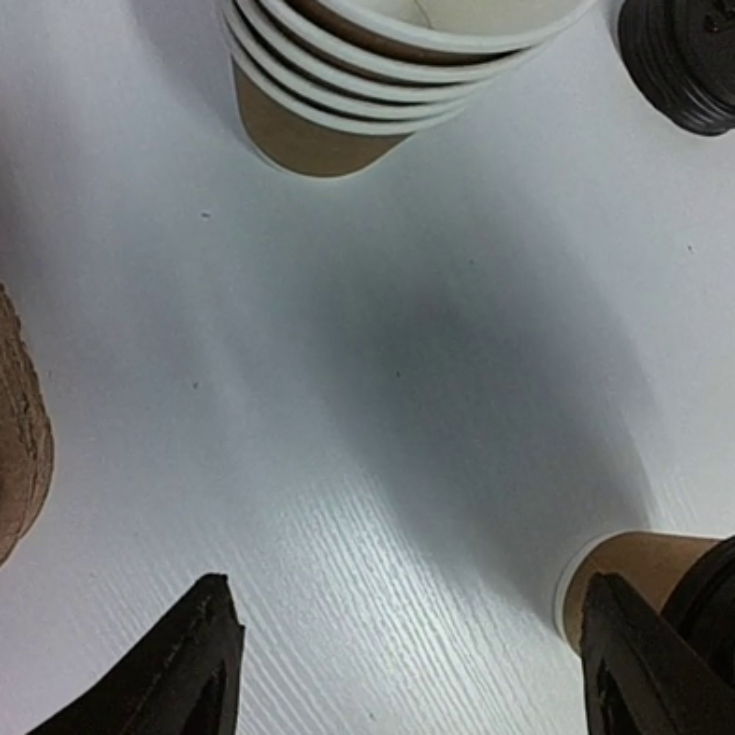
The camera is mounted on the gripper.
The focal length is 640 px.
Question: In image coordinates, is the end effector's position left of the black lid? True or false?
Answer: true

Question: The gripper should line up with the black lid. Does that mean moving down or up in the image?
Answer: up

